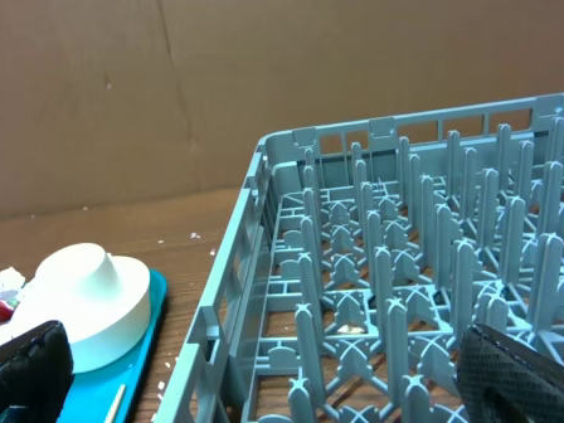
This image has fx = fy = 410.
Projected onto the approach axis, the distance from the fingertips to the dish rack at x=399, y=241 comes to 28.3 centimetres.
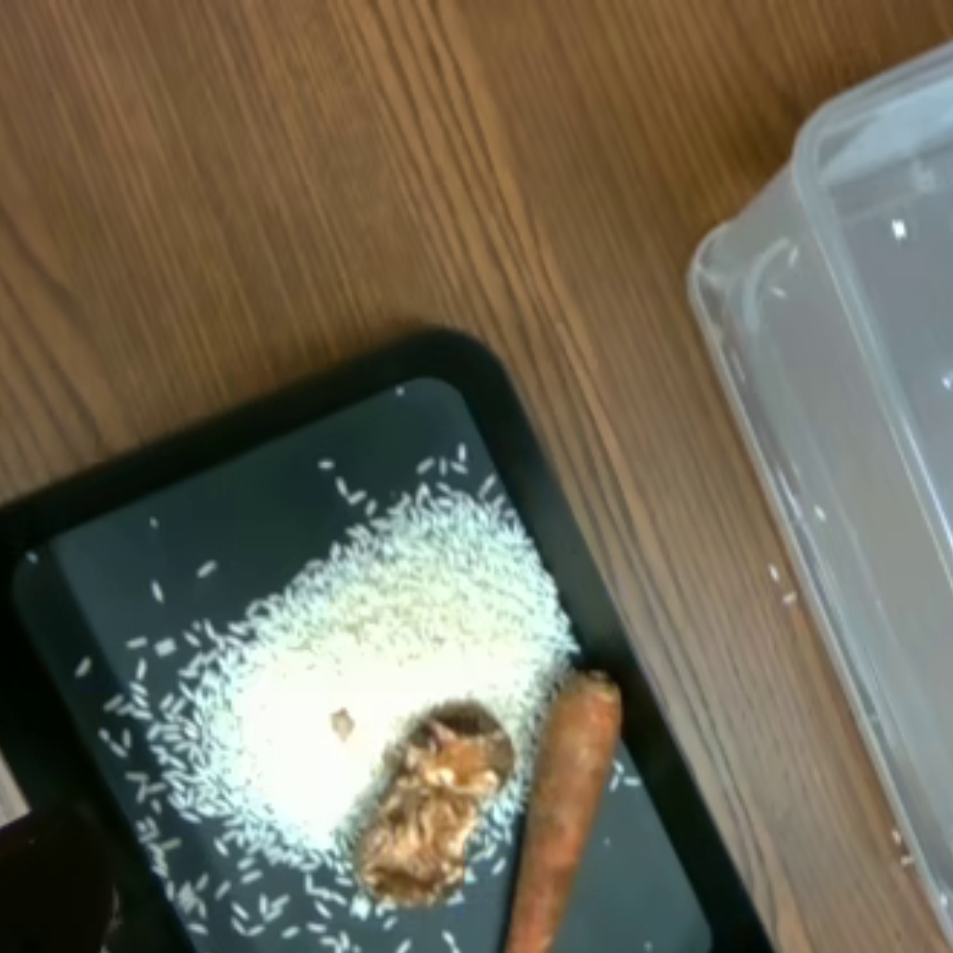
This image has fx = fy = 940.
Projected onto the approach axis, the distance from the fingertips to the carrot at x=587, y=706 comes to 19.4 centimetres.
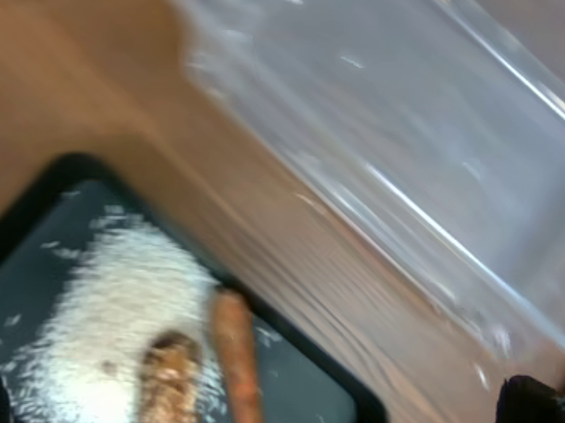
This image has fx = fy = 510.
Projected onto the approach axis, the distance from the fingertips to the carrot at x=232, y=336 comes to 18.6 centimetres.
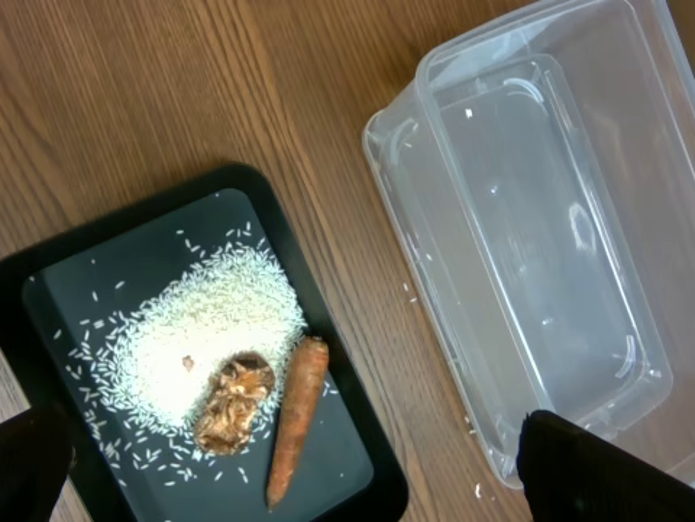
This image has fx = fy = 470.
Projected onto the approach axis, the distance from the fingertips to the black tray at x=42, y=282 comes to 20.2 centimetres.
